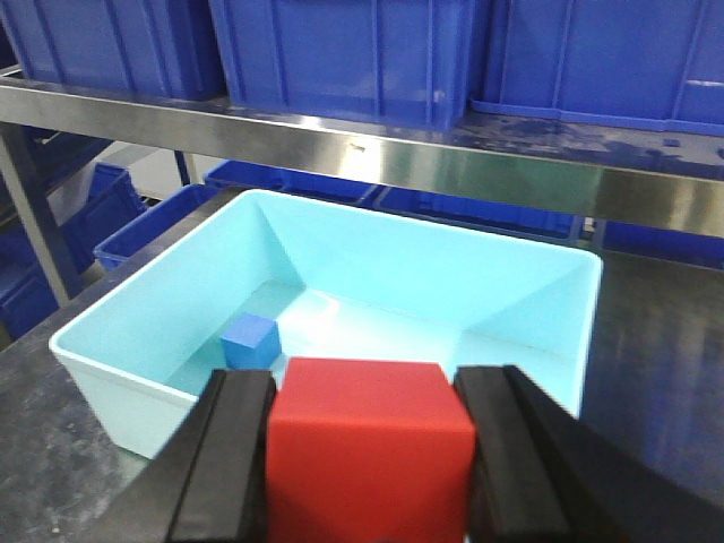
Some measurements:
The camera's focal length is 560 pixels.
depth to the turquoise tub near (103, 341) - 16 inches
depth to the small blue cube near (250, 341) - 18 inches
depth to the red cube near (368, 424) - 4 inches
depth to the surface at (91, 247) - 61 inches
